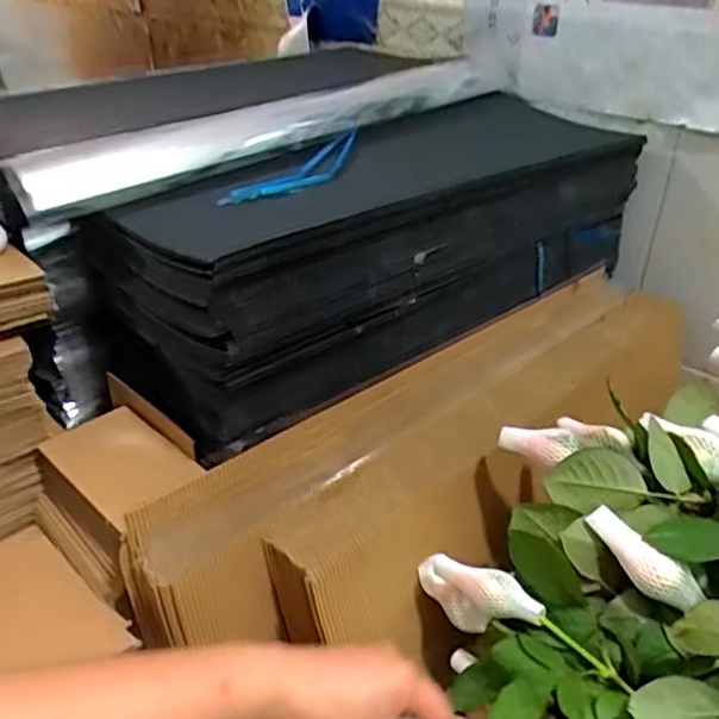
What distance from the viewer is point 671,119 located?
751 millimetres

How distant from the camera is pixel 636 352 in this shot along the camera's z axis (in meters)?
0.746

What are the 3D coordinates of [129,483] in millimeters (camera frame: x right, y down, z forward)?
(-207, 112, 610)

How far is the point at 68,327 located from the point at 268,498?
0.923 feet

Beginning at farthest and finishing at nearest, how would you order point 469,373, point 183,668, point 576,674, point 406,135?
1. point 406,135
2. point 469,373
3. point 576,674
4. point 183,668

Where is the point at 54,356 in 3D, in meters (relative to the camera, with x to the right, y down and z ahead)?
(-0.285, -0.003, 0.633)

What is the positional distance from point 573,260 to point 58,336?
551mm

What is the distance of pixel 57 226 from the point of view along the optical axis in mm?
563

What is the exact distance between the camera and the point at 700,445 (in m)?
0.475

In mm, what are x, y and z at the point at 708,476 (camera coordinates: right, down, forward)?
(239, 80, 463)

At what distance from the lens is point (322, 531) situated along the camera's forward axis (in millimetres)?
513

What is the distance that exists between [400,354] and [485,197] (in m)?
0.162

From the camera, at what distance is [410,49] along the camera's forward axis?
105.9 centimetres

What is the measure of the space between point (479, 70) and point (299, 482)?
0.651 meters

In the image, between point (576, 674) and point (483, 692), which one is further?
point (483, 692)

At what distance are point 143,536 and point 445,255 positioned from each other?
13.47 inches

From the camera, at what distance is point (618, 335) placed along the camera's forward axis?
29.61 inches

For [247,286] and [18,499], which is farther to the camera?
[18,499]

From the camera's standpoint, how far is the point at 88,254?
578mm

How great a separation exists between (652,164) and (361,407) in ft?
1.569

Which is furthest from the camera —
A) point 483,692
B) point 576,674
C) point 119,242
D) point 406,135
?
point 406,135

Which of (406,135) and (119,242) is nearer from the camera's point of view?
(119,242)

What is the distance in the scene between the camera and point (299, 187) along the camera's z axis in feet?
1.995
